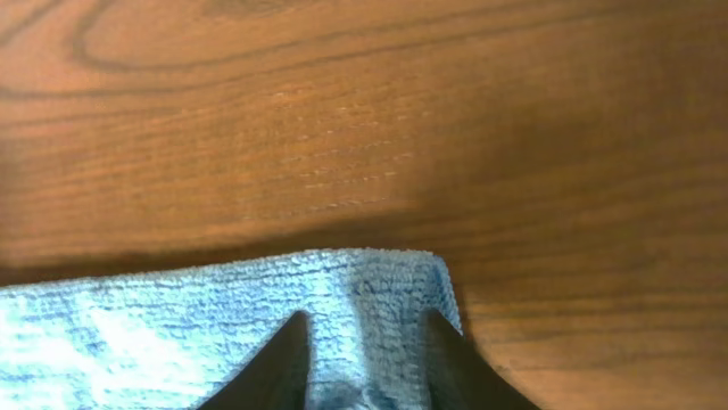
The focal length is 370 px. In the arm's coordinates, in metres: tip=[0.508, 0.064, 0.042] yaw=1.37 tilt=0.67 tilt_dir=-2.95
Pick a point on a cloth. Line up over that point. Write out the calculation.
Cloth: pixel (130, 341)
Where the gripper would land: (384, 325)
Error right in the image ≈ -0.111 m
Error up in the image ≈ -0.012 m
Image right, in the arm's axes = (cos(yaw), sin(yaw)) = (cos(1.37), sin(1.37)) = (0.199, 0.980)
Image up, in the arm's axes = (-sin(yaw), cos(yaw)) = (-0.980, 0.199)
Move = error right × image right + error up × image up = -0.111 × (0.199, 0.980) + (-0.012) × (-0.980, 0.199) = (-0.010, -0.111) m
Goal = tip + move = (0.508, 0.064) + (-0.010, -0.111) = (0.498, -0.047) m
Length of the move = √((-0.010)² + (-0.111)²) = 0.111 m
Lined up to begin with (within 0.02 m)? 0.111 ≥ 0.02, so no
